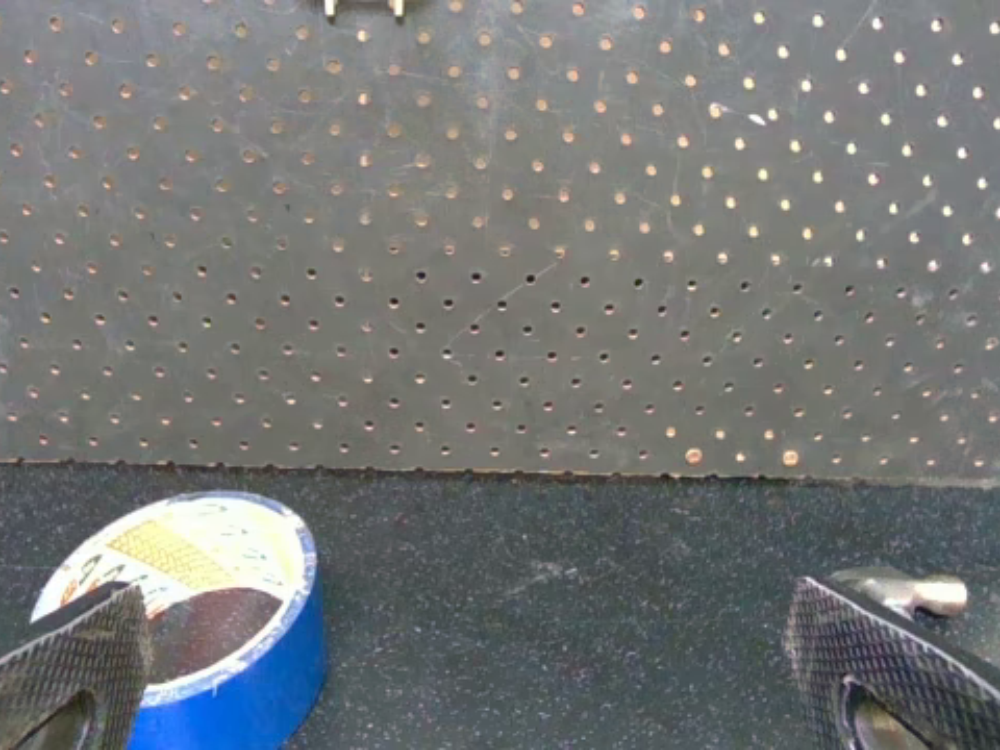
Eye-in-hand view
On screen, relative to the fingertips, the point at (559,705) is lower.
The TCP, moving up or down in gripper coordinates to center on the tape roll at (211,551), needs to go 117mm down.
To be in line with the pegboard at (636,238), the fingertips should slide 72mm to the right.
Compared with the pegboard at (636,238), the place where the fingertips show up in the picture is lower.
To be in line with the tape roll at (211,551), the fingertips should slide 107mm to the left.
